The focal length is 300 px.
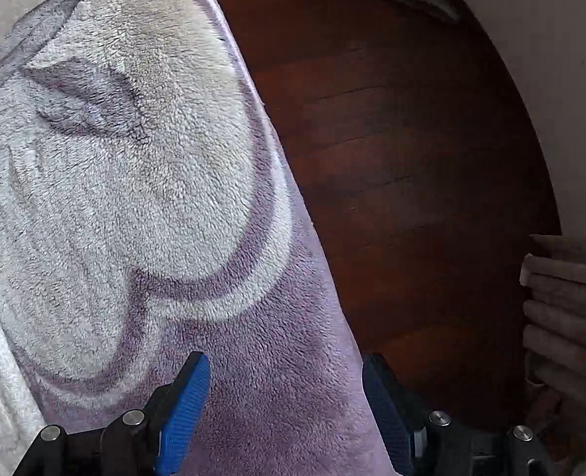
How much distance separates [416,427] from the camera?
7.0 cm

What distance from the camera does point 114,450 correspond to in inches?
2.26

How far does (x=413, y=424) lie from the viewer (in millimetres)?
71

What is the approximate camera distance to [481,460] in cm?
5.6
